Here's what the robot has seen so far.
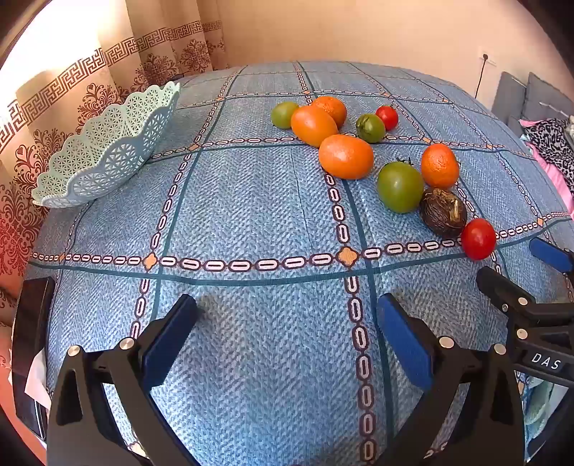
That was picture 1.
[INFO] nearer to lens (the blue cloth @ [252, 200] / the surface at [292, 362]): The surface at [292, 362]
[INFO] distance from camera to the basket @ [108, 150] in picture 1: 11.5 cm
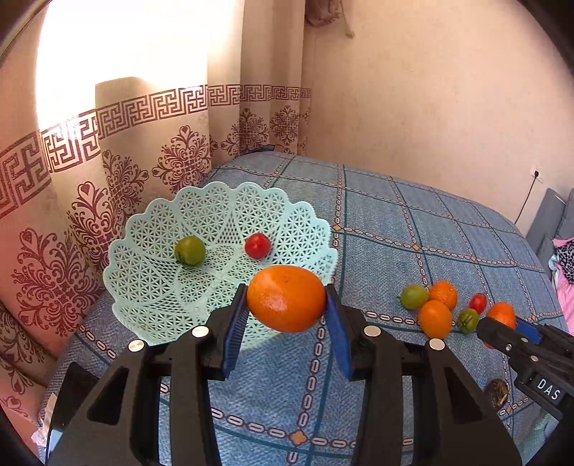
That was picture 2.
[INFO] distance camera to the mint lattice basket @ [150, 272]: 20.0 cm
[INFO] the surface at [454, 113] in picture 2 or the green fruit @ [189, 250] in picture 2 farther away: The surface at [454, 113] in picture 2
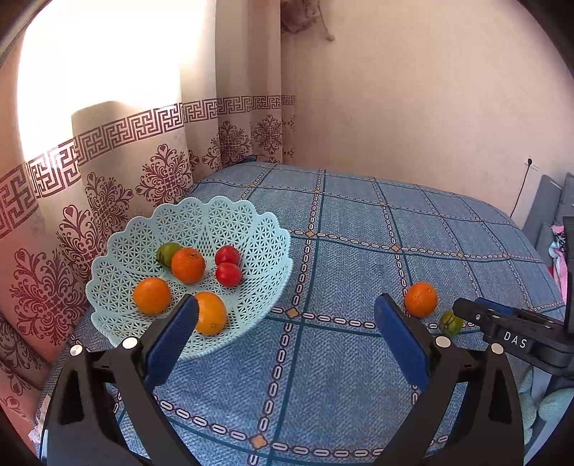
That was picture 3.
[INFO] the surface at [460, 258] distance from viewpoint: 27.2 cm
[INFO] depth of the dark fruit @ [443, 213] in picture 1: 12.0 cm
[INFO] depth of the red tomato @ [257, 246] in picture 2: 23.7 cm
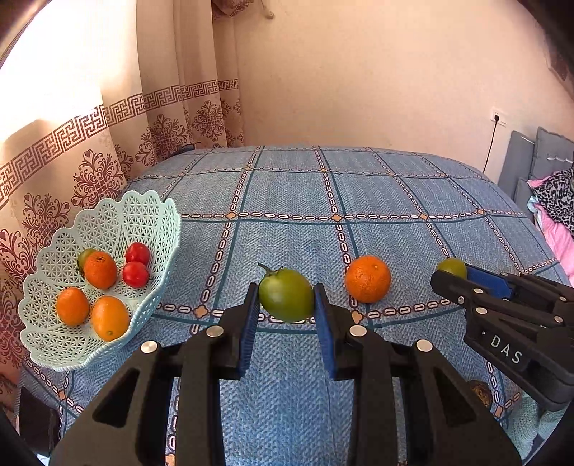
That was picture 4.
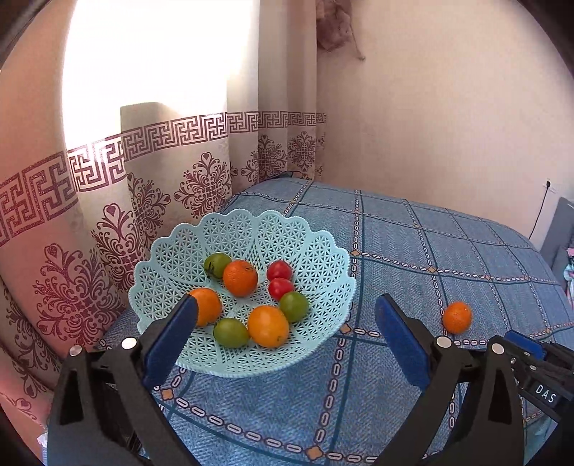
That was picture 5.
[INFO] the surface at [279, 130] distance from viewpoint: 58.5 cm
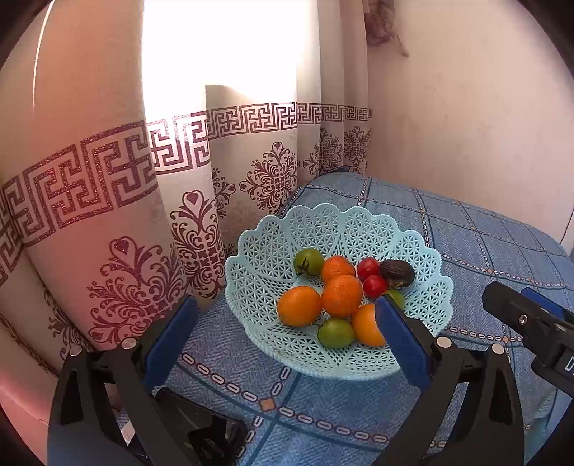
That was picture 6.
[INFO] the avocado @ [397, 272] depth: 19.8 cm
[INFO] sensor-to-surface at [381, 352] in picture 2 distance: 6.3 cm
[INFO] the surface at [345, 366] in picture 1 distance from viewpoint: 9.4 cm
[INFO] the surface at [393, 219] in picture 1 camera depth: 14.1 cm
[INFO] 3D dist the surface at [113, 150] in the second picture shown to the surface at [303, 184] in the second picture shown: 33.7 cm
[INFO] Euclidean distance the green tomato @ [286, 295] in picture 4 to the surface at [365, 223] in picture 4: 17.9 cm
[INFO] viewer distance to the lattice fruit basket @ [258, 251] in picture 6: 24.0 cm
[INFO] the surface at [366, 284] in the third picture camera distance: 24.4 cm
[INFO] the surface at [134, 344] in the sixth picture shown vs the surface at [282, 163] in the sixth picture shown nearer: The surface at [134, 344] in the sixth picture shown
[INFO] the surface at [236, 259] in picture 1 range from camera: 13.0 cm
